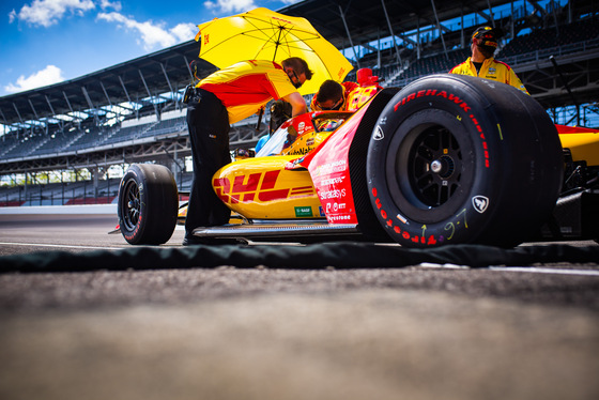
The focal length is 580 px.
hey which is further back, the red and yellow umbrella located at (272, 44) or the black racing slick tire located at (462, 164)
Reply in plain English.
Measured from the camera, the farther of the red and yellow umbrella located at (272, 44) and the black racing slick tire located at (462, 164) is the red and yellow umbrella.
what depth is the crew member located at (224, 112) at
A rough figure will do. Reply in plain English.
Looking through the camera, the crew member located at (224, 112) is about 148 inches away.
